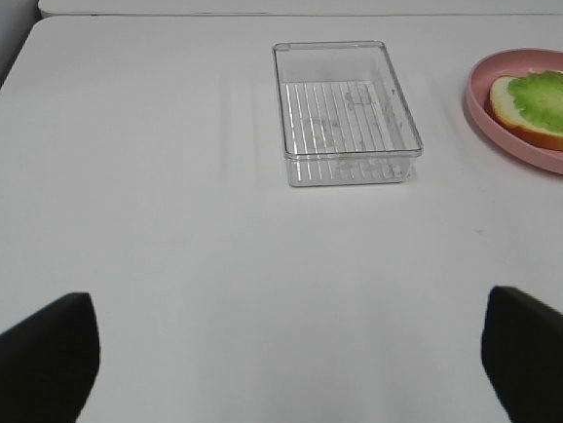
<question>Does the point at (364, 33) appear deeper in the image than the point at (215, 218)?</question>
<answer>Yes.</answer>
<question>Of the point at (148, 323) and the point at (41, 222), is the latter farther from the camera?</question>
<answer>Yes.</answer>
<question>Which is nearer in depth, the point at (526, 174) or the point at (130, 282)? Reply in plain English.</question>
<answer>The point at (130, 282) is closer to the camera.</answer>
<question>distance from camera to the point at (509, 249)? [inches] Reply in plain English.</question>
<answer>17.2 inches.</answer>
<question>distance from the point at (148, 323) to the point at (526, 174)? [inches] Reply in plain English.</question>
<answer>Around 15.5 inches, point to point.</answer>
